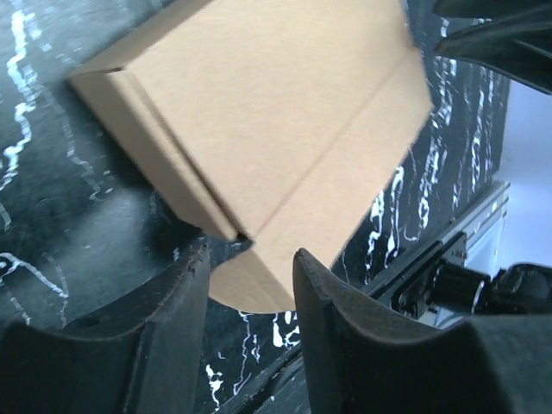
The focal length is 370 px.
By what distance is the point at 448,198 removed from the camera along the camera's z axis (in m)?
0.51

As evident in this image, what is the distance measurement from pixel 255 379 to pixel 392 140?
0.21 m

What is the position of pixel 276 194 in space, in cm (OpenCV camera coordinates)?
(0.0, -0.6, 18.0)

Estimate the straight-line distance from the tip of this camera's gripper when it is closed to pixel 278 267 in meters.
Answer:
0.04

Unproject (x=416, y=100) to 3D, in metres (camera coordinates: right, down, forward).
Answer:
(0.094, -0.071, 0.255)

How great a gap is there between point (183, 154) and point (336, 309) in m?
0.09

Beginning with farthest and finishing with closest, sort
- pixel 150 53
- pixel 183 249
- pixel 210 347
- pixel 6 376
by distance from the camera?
pixel 210 347
pixel 183 249
pixel 150 53
pixel 6 376

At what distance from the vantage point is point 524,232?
0.70 metres

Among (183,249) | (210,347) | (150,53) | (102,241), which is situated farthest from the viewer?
(210,347)

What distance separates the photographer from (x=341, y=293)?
0.319 ft

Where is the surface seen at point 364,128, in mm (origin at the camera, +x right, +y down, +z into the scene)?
(51, -46, 220)

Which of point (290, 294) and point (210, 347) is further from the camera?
point (210, 347)

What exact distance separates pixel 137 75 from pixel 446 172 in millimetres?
442

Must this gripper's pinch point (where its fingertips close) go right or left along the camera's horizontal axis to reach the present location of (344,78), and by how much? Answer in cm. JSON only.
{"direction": "right", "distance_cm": 4.7}

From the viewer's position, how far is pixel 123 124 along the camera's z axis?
15.1 cm

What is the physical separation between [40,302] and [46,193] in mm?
52

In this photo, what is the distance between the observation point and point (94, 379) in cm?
5.0

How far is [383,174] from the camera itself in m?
0.24

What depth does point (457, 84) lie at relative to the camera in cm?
45.1

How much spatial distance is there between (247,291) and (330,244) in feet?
0.18

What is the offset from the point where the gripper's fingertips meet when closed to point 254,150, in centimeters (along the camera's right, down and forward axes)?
(0.1, -4.5, 1.9)

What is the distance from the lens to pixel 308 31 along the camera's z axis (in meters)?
0.18

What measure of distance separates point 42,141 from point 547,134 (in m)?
0.70

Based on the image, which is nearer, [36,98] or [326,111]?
[36,98]

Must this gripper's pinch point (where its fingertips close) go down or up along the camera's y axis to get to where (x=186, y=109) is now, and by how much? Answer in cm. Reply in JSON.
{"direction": "up", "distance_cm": 5.7}

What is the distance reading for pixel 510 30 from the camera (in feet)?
0.67

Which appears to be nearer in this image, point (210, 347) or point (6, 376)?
point (6, 376)
